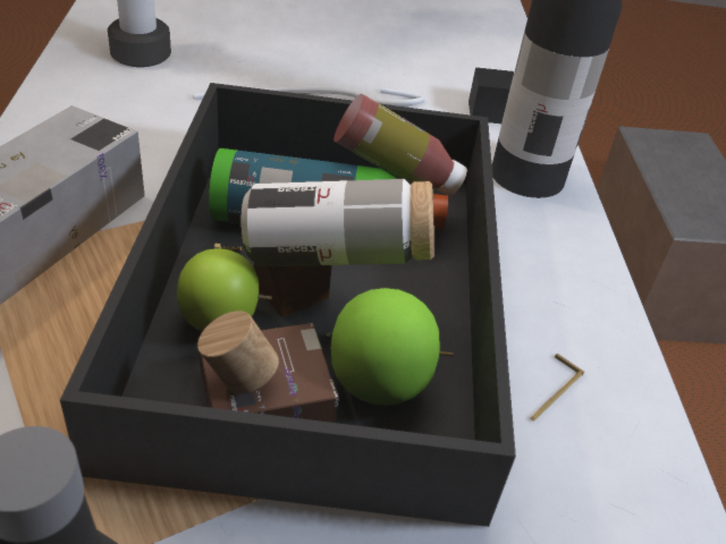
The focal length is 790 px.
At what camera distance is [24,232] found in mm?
590

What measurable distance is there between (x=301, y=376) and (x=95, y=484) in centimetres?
14.5

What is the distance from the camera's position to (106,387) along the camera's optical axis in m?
0.501

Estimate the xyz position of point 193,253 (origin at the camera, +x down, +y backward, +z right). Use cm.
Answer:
(-1.6, -65.7, -14.2)

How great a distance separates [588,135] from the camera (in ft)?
8.429

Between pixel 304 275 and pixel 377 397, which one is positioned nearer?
pixel 377 397

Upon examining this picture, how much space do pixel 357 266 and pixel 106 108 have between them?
0.349 m

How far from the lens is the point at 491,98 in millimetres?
854

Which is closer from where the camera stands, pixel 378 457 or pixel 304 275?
pixel 378 457

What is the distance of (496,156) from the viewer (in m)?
0.781

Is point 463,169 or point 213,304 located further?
point 463,169

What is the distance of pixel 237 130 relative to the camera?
0.752 m

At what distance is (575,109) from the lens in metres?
0.711

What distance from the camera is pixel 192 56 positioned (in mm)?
924

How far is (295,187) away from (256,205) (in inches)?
1.20

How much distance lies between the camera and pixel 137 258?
1.766ft

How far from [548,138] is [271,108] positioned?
0.849 feet

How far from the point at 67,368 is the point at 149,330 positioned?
0.208 ft

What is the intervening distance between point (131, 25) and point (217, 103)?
216mm

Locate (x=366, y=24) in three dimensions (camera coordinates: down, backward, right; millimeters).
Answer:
(-327, -1037, 5)

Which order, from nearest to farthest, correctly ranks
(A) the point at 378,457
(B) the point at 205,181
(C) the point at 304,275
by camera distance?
(A) the point at 378,457 < (C) the point at 304,275 < (B) the point at 205,181

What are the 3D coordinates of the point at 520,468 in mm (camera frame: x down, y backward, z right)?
(133, -531, 106)

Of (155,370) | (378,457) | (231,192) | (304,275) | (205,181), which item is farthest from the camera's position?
(205,181)
